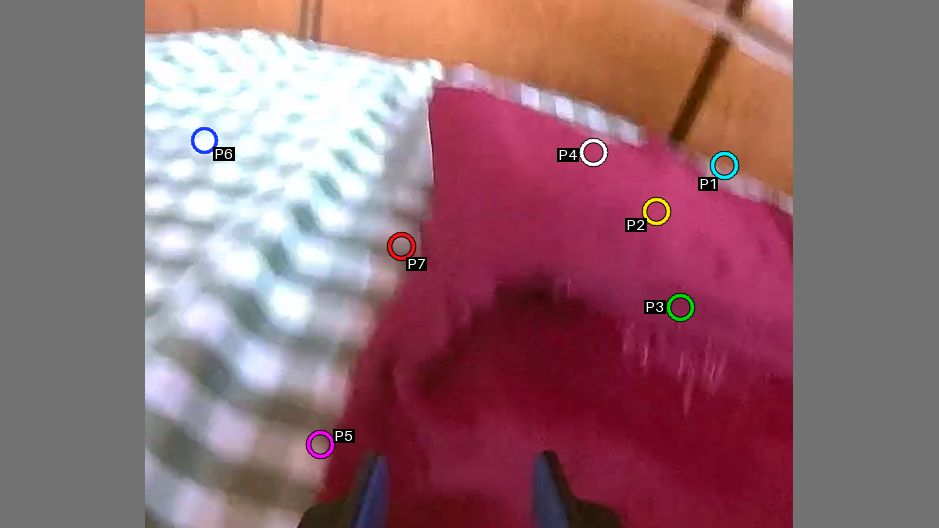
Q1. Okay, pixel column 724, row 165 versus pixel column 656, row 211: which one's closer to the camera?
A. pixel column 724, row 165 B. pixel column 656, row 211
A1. B

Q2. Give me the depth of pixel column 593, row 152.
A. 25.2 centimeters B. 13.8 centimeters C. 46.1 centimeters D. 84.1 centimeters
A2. A

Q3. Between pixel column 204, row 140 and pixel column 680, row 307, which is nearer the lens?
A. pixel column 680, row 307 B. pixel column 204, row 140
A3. A

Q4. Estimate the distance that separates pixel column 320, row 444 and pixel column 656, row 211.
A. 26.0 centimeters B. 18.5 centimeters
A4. B

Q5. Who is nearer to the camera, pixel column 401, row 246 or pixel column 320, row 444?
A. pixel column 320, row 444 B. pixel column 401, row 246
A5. A

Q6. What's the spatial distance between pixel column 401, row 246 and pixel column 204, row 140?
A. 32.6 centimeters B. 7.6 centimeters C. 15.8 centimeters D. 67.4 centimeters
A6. C

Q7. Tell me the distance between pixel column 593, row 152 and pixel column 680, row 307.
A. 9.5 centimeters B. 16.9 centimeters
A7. A

